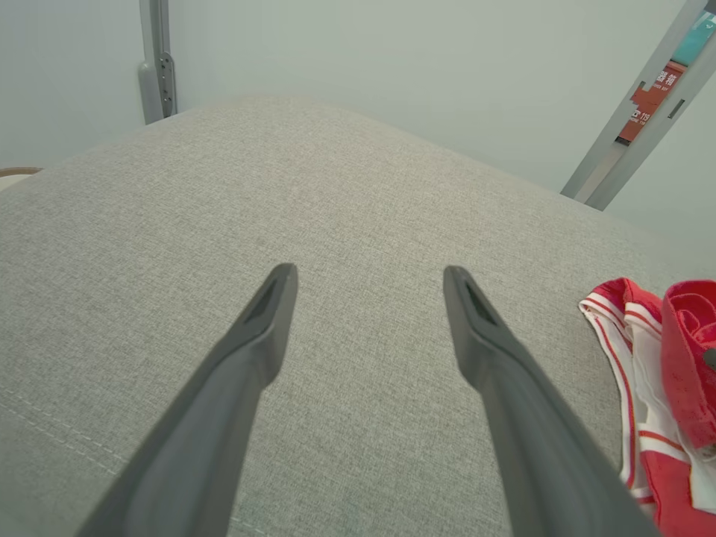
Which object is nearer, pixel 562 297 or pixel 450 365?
pixel 450 365

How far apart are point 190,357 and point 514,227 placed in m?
0.309

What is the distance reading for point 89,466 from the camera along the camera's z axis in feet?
0.551

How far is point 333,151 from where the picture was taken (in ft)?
1.282

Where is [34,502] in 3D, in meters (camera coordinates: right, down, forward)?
(-0.151, 0.110, 0.163)

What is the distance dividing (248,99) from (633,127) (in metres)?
0.686

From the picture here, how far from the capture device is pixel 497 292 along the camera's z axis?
28.5cm

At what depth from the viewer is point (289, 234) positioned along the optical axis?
0.281 meters

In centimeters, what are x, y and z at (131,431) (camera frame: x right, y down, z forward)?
(-11.1, 8.0, 17.8)

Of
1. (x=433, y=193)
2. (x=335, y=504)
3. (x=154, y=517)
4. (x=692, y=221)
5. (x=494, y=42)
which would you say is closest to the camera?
(x=154, y=517)

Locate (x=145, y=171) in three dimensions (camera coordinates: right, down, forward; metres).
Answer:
(-0.181, -0.083, 0.304)

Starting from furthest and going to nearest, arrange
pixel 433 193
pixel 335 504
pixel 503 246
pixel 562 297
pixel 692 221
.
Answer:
1. pixel 692 221
2. pixel 433 193
3. pixel 503 246
4. pixel 562 297
5. pixel 335 504

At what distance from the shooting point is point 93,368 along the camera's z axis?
0.191 metres

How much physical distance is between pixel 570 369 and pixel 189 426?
260 millimetres

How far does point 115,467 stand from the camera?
168mm

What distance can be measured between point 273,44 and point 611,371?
0.841 m

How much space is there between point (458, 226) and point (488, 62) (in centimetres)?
49.9

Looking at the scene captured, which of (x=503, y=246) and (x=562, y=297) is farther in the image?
(x=503, y=246)

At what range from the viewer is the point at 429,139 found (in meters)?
0.780

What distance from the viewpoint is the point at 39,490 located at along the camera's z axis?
0.538ft

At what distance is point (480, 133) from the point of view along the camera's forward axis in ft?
2.432

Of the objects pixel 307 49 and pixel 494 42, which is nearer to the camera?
pixel 494 42

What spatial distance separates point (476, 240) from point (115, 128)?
32.12 inches
